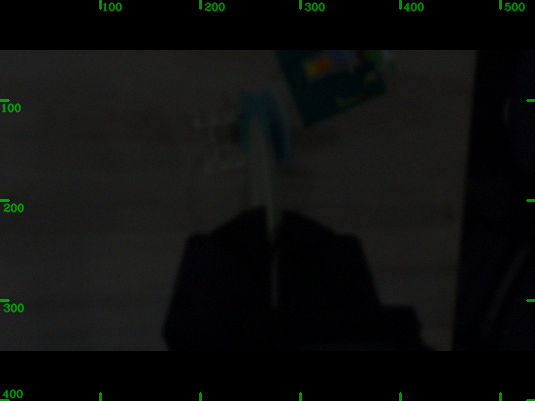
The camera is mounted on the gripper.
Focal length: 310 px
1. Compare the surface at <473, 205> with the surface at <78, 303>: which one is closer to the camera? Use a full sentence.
In the comparison between the surface at <473, 205> and the surface at <78, 303>, the closer to the camera is the surface at <78, 303>.
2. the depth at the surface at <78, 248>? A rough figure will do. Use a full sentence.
The surface at <78, 248> sits 18 inches from the camera.
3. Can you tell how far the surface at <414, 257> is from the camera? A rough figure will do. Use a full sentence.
The surface at <414, 257> is at a depth of 23 inches.
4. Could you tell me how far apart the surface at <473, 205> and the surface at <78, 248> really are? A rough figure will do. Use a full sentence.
The 3D distance between the surface at <473, 205> and the surface at <78, 248> comes to 73 inches.
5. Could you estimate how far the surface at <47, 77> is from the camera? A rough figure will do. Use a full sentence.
The depth of the surface at <47, 77> is 17 inches.
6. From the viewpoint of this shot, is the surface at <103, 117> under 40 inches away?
yes
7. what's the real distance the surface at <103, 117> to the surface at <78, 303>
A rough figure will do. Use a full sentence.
distance from the surface at <103, 117> to the surface at <78, 303> is roughly 11 inches
